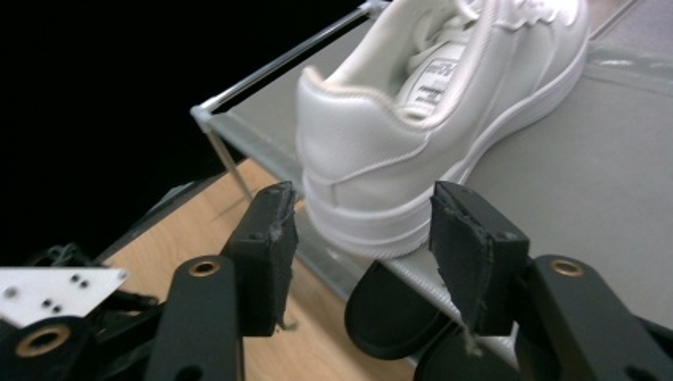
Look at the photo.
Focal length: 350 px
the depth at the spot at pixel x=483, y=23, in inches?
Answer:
roughly 6 inches
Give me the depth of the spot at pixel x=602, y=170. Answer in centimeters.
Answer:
roughly 21 centimeters
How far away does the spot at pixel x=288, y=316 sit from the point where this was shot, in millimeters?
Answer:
roughly 395 millimeters
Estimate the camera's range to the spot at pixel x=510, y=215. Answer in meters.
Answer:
roughly 0.20 meters
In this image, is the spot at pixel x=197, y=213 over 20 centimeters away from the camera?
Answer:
yes
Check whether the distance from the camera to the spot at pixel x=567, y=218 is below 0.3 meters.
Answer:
yes
